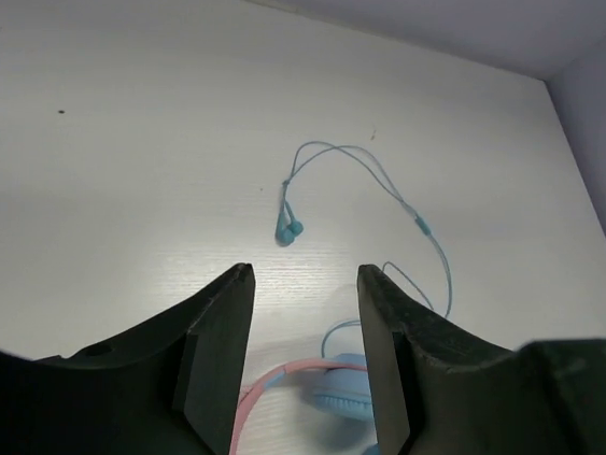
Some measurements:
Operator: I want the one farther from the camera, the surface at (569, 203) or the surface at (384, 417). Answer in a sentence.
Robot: I think the surface at (569, 203).
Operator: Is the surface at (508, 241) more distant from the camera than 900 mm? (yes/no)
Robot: No.
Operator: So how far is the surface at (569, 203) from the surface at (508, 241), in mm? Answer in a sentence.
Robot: My estimate is 198 mm.
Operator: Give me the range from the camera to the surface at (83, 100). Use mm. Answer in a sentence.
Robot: That's 419 mm.
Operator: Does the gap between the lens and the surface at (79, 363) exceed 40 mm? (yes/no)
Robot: Yes.
